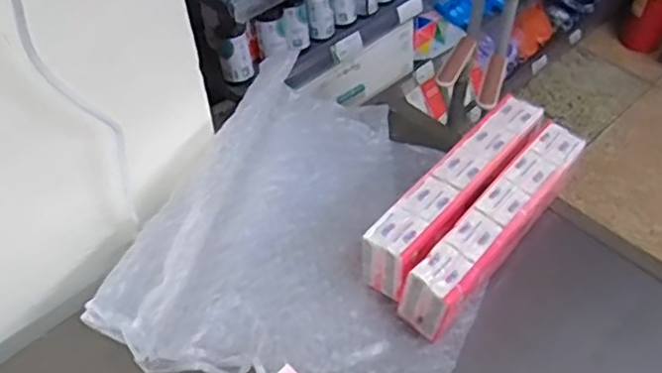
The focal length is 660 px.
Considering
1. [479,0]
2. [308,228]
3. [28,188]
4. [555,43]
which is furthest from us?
[555,43]

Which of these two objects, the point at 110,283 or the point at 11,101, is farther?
the point at 110,283

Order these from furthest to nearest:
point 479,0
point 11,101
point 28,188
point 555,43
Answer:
point 555,43
point 479,0
point 28,188
point 11,101

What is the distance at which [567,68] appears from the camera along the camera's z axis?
88.54 inches

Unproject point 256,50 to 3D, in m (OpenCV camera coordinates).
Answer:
(-0.141, -0.256, 1.249)

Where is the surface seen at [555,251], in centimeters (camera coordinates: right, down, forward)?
(24.2, 7.0, 71.5)

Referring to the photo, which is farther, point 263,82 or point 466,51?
point 466,51

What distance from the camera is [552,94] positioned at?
2221 mm

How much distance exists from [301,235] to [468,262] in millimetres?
192

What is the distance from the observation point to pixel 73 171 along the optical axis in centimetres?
64.9

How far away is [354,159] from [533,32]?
159.0cm

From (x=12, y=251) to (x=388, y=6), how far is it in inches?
38.68

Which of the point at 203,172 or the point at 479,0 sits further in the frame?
the point at 479,0

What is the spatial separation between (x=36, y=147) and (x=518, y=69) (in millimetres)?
1752

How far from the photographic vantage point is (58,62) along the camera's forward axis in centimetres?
57.1

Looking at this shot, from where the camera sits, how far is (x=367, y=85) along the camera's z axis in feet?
4.793

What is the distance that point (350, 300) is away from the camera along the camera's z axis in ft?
2.175

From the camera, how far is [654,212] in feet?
6.116

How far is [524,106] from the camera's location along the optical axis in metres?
0.747

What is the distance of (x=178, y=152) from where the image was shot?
72.8cm

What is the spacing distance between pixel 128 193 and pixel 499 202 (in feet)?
1.248

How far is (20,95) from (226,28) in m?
0.654

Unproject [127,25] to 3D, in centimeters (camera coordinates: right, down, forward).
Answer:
(-19.0, -15.0, 62.0)
